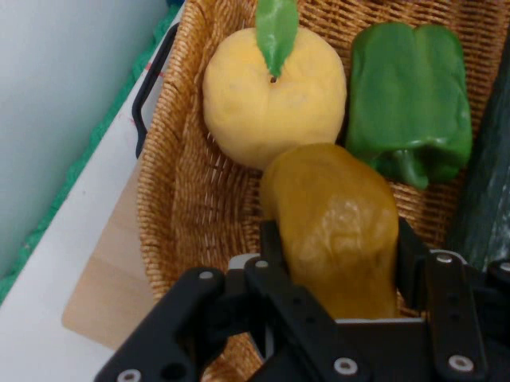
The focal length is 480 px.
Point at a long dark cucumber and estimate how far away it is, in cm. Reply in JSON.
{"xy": [490, 199], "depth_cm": 24.8}
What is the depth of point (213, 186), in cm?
29.4
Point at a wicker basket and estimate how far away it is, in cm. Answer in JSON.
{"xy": [179, 199], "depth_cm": 27.2}
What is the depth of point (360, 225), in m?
0.169
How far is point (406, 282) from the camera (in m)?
0.166
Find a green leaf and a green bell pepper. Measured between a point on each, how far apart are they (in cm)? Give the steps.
Green leaf: pixel (276, 36), depth ≈ 25.3 cm
Green bell pepper: pixel (410, 92), depth ≈ 24.9 cm
Offset in the image plane ≈ 7.5 cm
Depth offset = 25.3 - 24.9 = 0.4 cm
Distance = sqrt(offset in the image plane^2 + depth offset^2) = sqrt(7.5^2 + 0.4^2) = 7.5 cm
